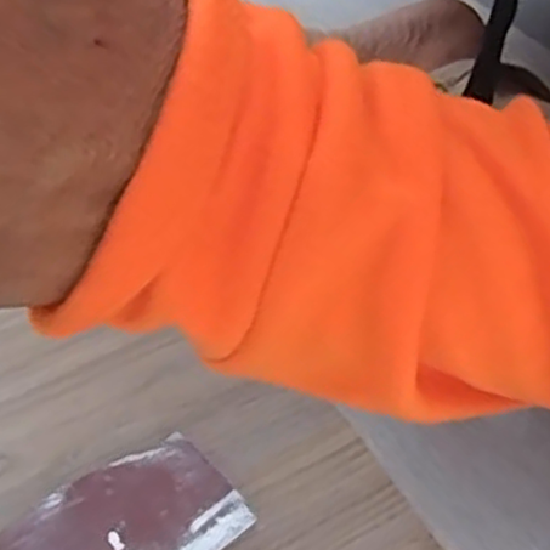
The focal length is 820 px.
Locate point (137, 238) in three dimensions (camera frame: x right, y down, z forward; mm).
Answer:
(-28, -7, 168)

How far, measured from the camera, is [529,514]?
0.370 m

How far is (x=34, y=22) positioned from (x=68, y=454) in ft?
1.000

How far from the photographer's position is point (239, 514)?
0.368 metres

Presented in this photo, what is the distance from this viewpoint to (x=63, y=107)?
6.00 inches

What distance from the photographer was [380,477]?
0.391 meters

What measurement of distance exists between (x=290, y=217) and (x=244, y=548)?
0.244 m

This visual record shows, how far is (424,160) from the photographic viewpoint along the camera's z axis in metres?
0.174

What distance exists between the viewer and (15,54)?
0.143 metres

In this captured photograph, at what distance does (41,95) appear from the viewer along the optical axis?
0.487 feet

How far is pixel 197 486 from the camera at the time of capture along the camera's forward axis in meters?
0.377

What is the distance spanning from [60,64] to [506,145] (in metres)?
0.098

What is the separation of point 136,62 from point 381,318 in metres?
0.075

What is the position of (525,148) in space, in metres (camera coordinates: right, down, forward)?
(0.057, -0.028, 0.185)

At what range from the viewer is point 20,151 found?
0.150m

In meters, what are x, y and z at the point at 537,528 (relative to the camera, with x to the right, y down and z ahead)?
(0.121, 0.117, 0.365)
